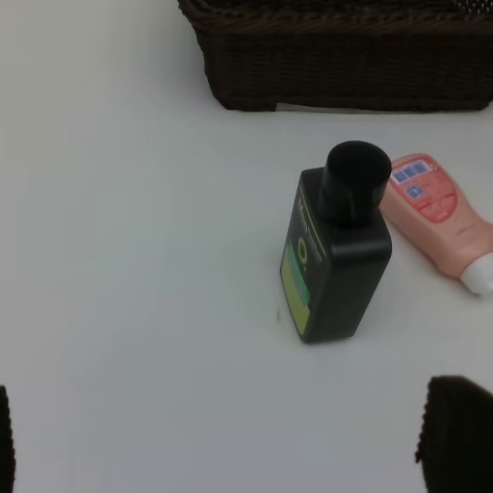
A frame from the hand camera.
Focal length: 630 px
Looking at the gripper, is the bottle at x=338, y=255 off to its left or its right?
Right.
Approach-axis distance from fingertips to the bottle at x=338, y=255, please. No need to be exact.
20cm.
